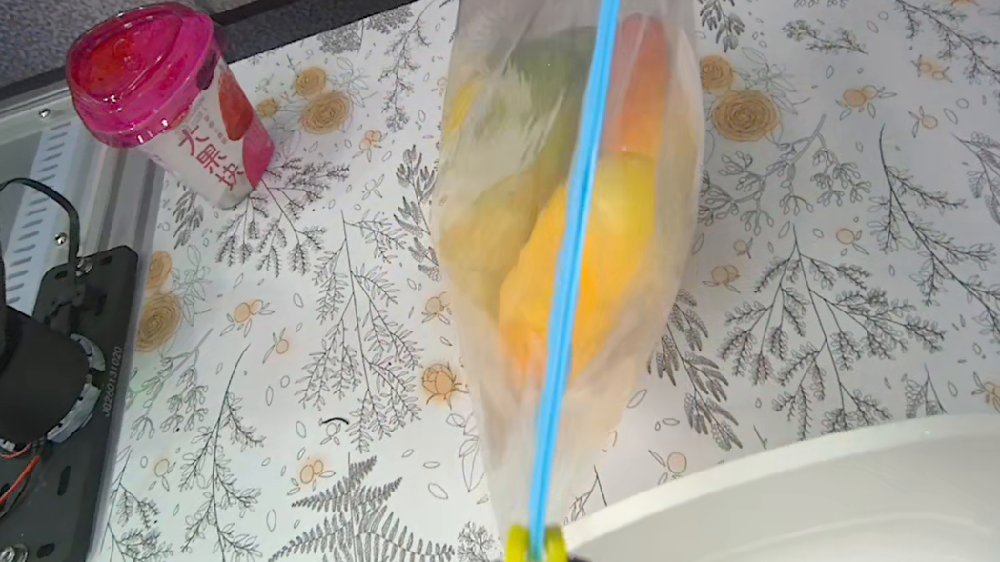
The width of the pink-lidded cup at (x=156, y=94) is eight centimetres.
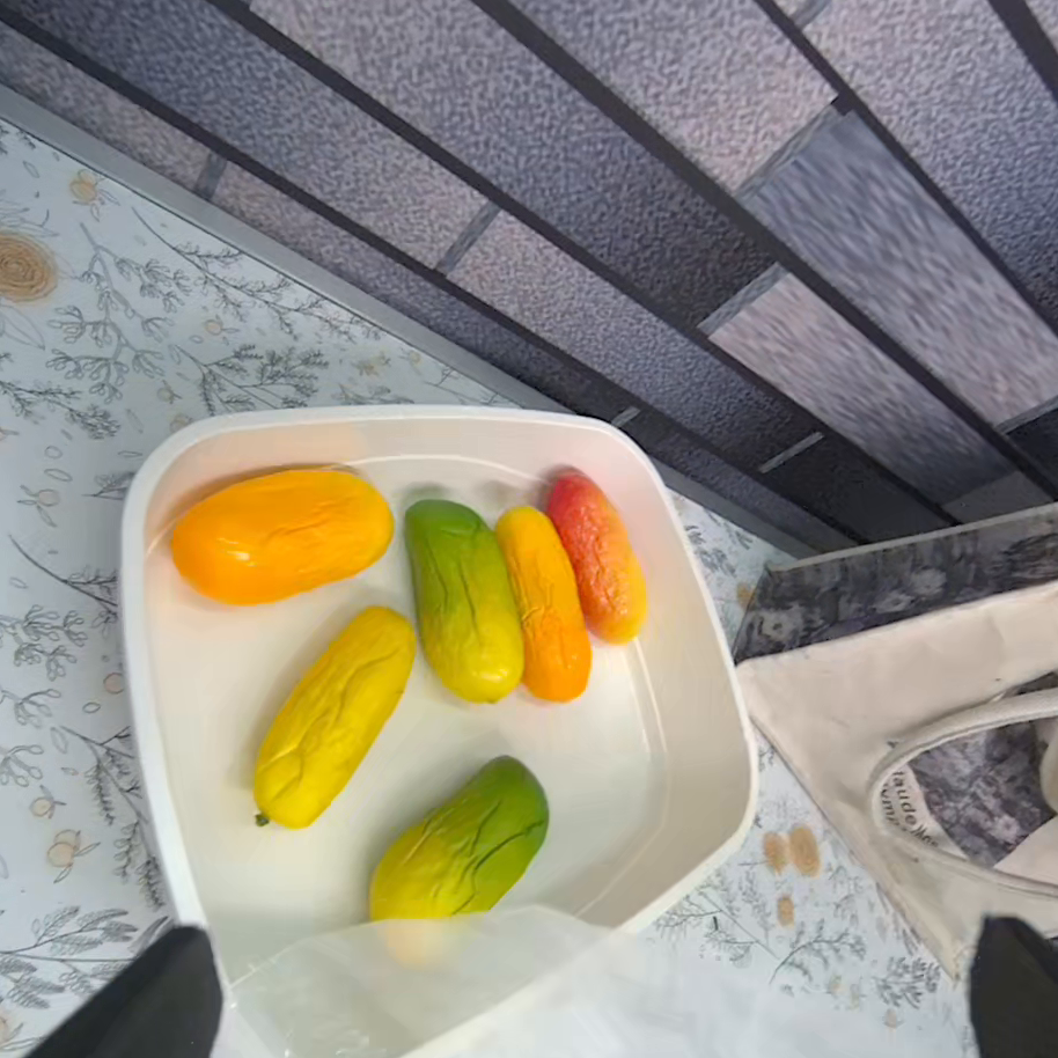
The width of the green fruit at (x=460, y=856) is five centimetres.
